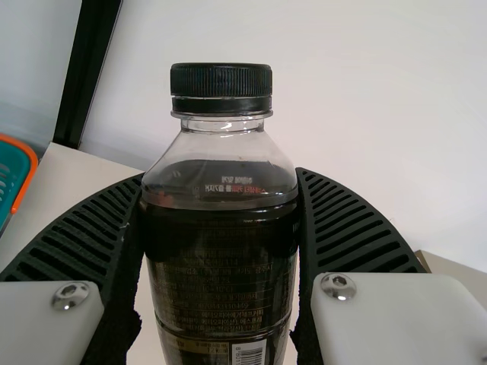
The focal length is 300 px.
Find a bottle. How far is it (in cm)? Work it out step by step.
Pixel: (221, 281)
Edges: (141, 214), (299, 214)
Apparent size = 299 - 141 = 158 px
Physical size ~ 5.5 cm
Distance = focal length * physical size / apparent size = 300 * 5.5 / 158 = 10.4 cm
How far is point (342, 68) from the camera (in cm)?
47.2
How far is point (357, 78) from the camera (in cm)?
48.5
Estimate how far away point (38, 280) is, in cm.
7.6
